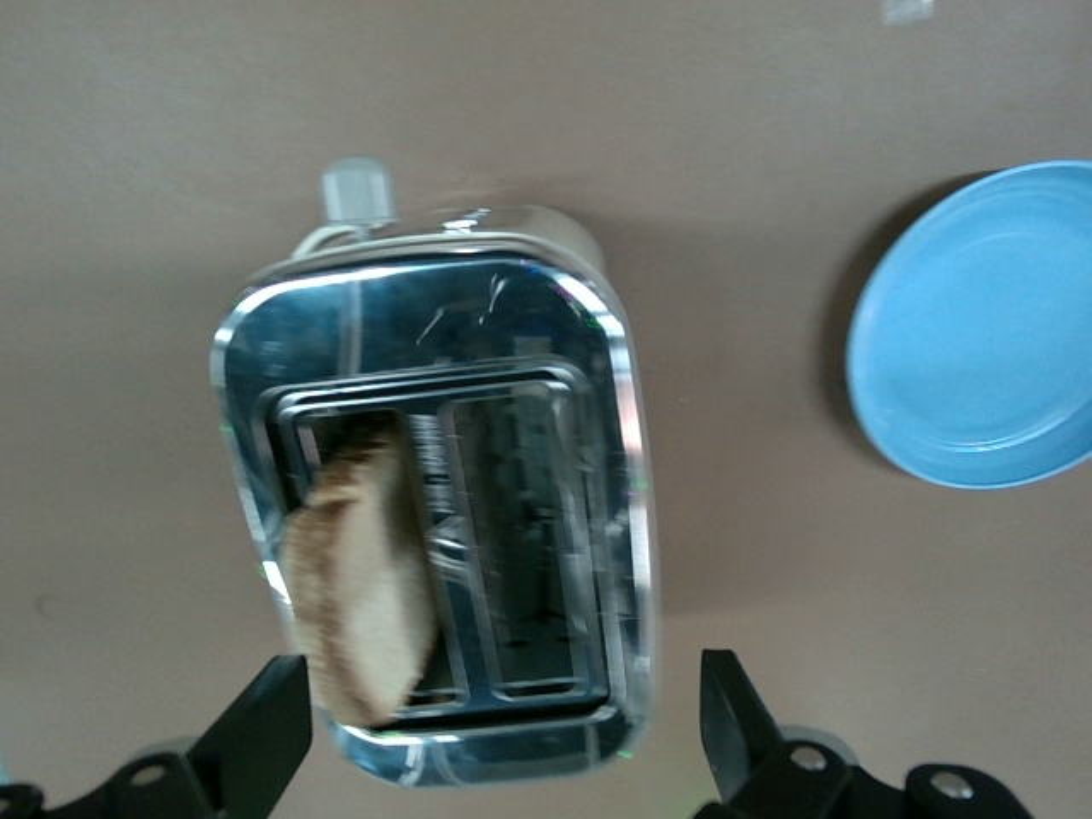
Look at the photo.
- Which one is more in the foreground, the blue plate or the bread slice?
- Between the blue plate and the bread slice, the one more in the foreground is the bread slice.
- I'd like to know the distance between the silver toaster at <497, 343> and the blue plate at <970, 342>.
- Taking depth into account, the silver toaster at <497, 343> and the blue plate at <970, 342> are 32.9 centimeters apart.
